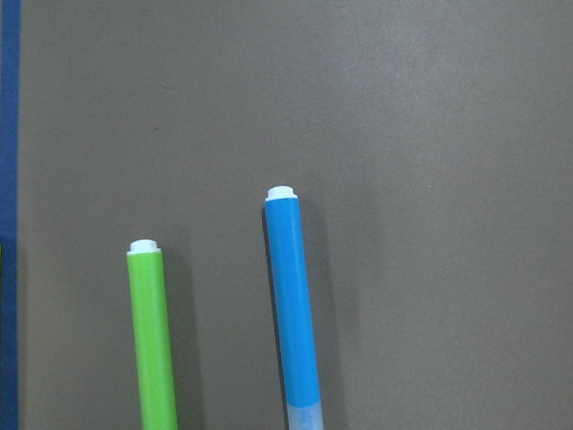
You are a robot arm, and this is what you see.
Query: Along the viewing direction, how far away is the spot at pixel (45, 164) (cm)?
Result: 22.0 centimeters.
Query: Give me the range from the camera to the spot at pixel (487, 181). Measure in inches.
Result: 8.4 inches.
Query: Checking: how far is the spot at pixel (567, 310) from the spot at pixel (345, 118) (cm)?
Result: 13.8 centimeters.
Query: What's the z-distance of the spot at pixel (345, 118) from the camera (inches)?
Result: 8.6 inches.
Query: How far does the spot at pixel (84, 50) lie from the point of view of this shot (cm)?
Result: 22.4 centimeters.
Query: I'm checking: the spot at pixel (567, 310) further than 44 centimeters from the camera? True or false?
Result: False.
